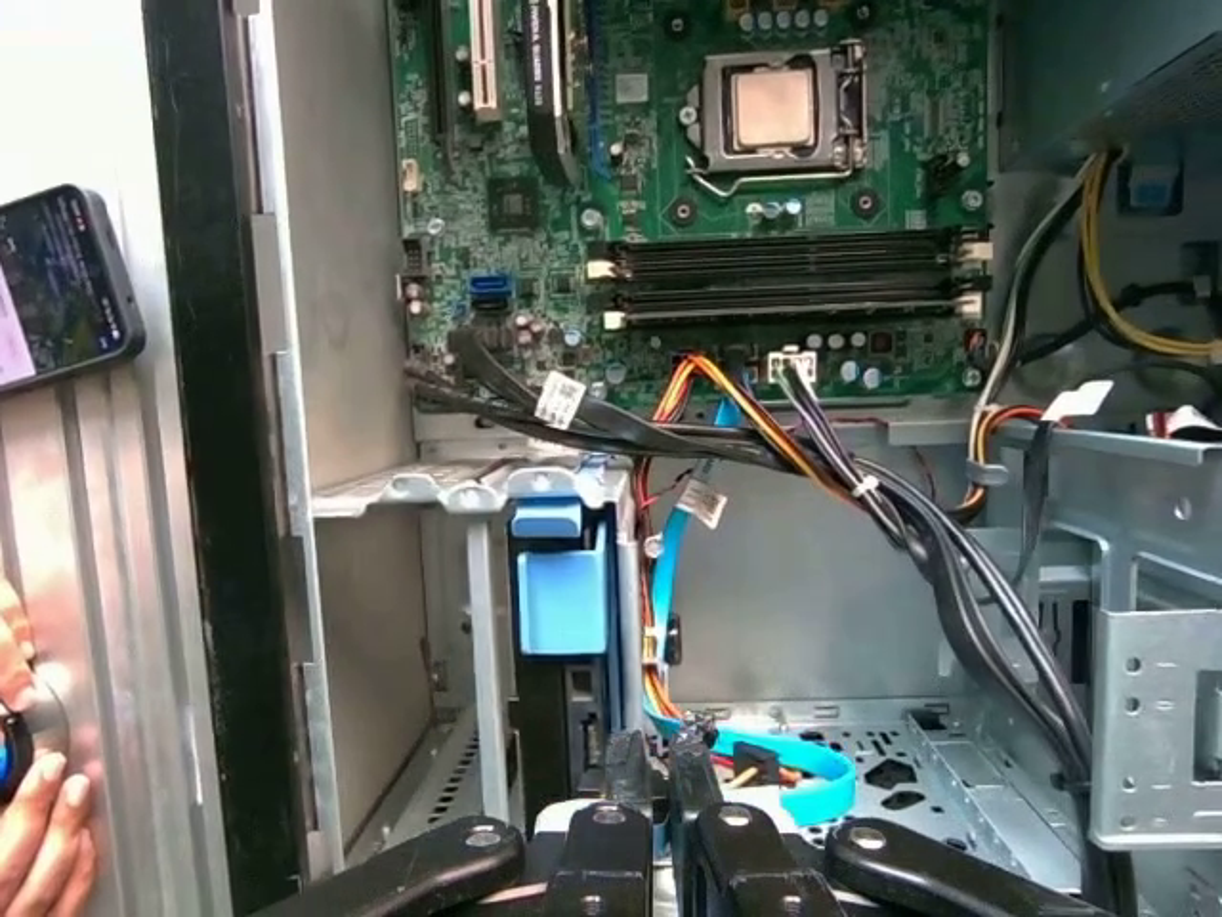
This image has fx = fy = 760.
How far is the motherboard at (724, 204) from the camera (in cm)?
31.5
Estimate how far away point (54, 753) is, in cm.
36.5
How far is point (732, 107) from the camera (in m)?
0.31
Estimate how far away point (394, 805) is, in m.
0.26
